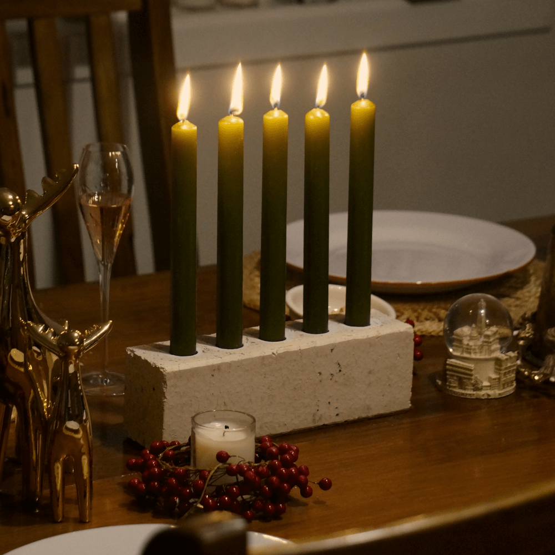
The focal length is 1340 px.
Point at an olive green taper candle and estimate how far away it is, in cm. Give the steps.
Location: (229, 223)
Opposite edges: (227, 348), (240, 66)
Span in the image = √((240 − 227)² + (348 − 66)²) = 282 px
Physical span ≈ 23.2 cm
Depth = focal length × physical span ÷ span in the image = 1340 × 23.2 ÷ 282 = 110.2 cm
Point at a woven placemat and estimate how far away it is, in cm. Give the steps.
Location: (423, 306)
Opposite edges: (243, 288), (538, 297)
Span in the image = √((538 − 243)² + (297 − 288)²) = 295 px
Physical span ≈ 31.9 cm
Depth = focal length × physical span ÷ span in the image = 1340 × 31.9 ÷ 295 = 144.9 cm
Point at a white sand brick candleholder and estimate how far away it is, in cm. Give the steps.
Location: (273, 378)
Opposite edges: (126, 396), (410, 363)
Span in the image = √((410 − 126)² + (396 − 363)²) = 286 px
Physical span ≈ 24.0 cm
Depth = focal length × physical span ÷ span in the image = 1340 × 24.0 ÷ 286 = 112.4 cm
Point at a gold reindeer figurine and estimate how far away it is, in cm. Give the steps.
Location: (70, 416)
Opposite edges: (66, 323), (81, 521)
Span in the image = √((81 − 66)² + (521 − 323)²) = 199 px
Physical span ≈ 14.3 cm
Depth = focal length × physical span ÷ span in the image = 1340 × 14.3 ÷ 199 = 96.3 cm
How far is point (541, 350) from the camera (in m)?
1.268
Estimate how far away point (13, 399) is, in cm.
100.4
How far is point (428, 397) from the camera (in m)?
1.208
